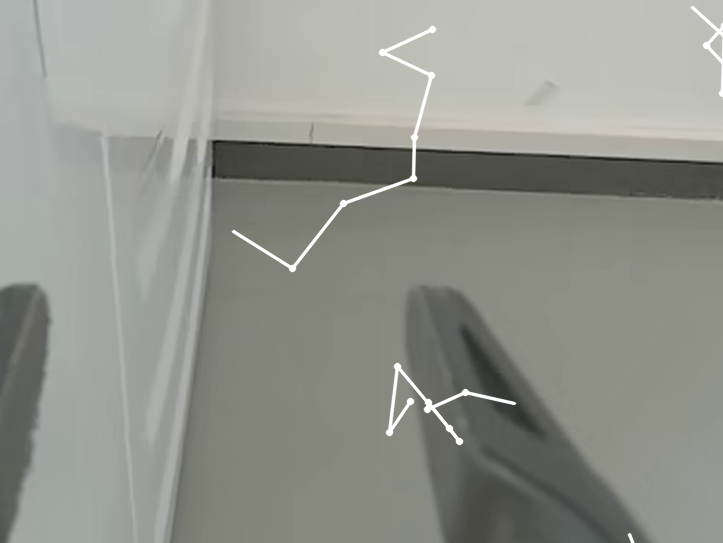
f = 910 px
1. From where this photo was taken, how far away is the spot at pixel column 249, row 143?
90.9 cm
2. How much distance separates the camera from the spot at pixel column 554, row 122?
89.4 cm
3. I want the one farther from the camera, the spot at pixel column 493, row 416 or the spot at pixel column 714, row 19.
the spot at pixel column 714, row 19
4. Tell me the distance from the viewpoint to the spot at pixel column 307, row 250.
85.3 cm
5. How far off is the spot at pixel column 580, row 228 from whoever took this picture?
90.7 cm
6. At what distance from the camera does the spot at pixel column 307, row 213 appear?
89.6 cm
